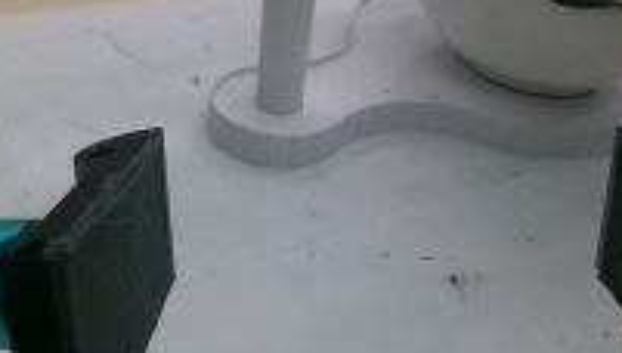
In camera coordinates, the spot at pixel (54, 280) has a depth of 7.0 cm.
A straight line from the spot at pixel (134, 332) to the spot at pixel (54, 280) would be 2.1 cm long.
The distance between the camera and the spot at pixel (82, 339) comes out to 7.4 cm.
